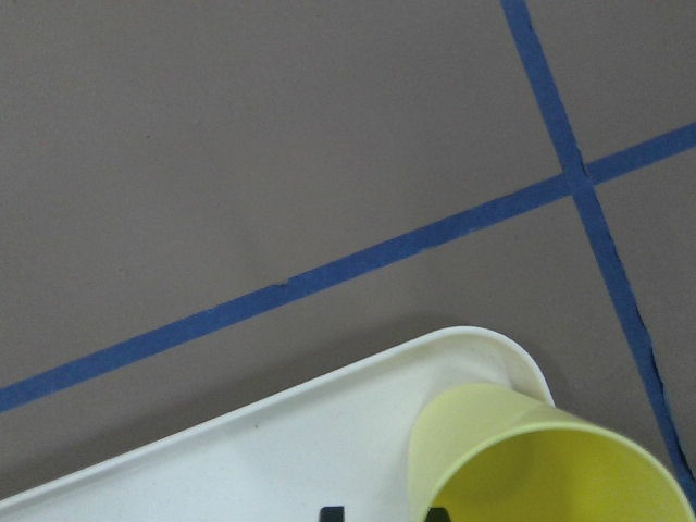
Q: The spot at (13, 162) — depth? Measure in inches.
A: approx. 8 inches
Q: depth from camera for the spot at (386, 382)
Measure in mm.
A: approx. 214 millimetres
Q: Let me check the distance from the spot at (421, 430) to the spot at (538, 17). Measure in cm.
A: approx. 18 centimetres
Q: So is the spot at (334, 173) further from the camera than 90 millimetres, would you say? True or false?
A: true
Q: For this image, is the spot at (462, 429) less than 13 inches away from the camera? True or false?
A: true
